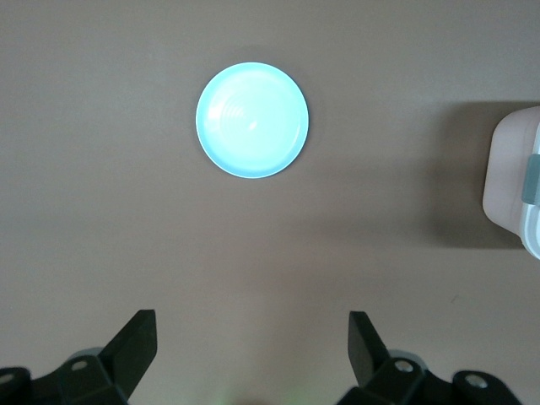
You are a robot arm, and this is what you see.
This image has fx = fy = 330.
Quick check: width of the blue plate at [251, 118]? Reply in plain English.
The width across the blue plate at [251, 118] works out to 0.186 meters.
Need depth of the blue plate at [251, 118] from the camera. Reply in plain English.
From the lens, the blue plate at [251, 118] is about 0.548 meters away.
